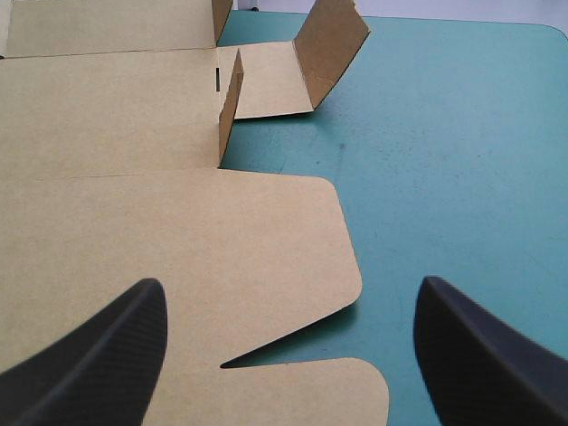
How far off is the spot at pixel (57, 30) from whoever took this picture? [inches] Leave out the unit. 22
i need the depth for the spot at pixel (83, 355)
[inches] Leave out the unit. 3
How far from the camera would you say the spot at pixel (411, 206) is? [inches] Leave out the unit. 15
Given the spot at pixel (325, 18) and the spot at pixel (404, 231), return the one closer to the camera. spot at pixel (404, 231)
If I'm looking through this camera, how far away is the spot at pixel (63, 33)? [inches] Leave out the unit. 22
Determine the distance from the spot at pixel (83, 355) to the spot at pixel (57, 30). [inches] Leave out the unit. 24
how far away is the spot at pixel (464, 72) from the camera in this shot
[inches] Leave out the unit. 22
